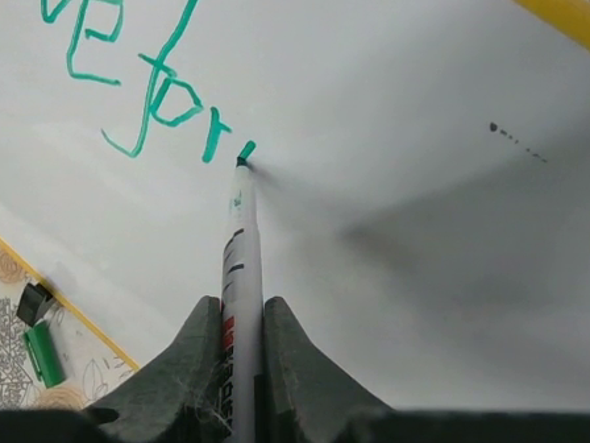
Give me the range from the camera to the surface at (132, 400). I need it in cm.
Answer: 7.8 centimetres
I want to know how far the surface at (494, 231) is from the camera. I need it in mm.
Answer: 147 millimetres
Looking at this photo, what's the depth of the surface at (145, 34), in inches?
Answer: 7.0 inches
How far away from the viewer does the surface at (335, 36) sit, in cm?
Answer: 14.2 centimetres
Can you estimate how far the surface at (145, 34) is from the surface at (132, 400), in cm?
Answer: 13.2 centimetres
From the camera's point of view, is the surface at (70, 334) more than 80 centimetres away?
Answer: No
